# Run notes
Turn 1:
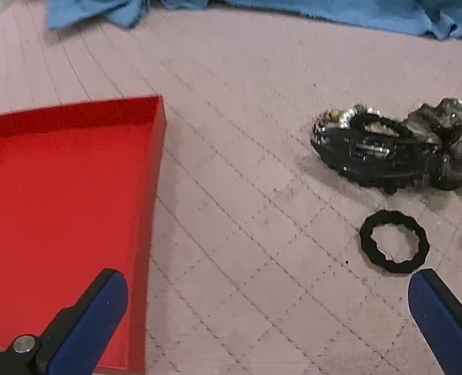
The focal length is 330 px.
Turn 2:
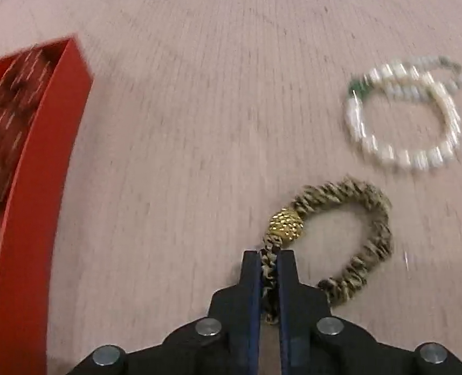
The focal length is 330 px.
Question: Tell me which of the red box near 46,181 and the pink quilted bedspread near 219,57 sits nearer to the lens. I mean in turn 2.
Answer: It looks like the red box is nearer.

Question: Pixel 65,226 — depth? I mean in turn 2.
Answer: Maybe 5.7in.

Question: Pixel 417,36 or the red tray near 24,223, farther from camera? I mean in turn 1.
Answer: I'd go with pixel 417,36.

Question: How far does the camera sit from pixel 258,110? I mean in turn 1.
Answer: 13.0in.

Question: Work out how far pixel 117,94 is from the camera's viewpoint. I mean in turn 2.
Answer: Approximately 7.2in.

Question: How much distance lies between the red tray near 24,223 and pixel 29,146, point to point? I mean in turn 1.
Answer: About 3.9in.

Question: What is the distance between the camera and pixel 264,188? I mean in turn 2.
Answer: Depth: 5.7in.

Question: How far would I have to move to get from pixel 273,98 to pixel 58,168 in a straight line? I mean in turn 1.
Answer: It comes to 9.1in.

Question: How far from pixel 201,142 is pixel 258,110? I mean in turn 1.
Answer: Around 2.8in, point to point.

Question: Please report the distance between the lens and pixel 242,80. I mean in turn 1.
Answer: About 14.3in from the camera.

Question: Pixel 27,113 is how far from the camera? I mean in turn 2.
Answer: Around 5.2in.

